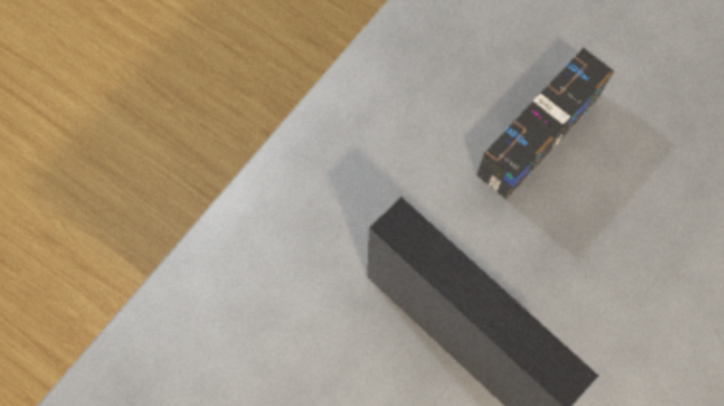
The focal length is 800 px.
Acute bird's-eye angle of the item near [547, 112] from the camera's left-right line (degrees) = 48°
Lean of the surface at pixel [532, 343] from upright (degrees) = 90°
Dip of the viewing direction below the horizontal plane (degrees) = 68°
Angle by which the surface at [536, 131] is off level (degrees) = 0°
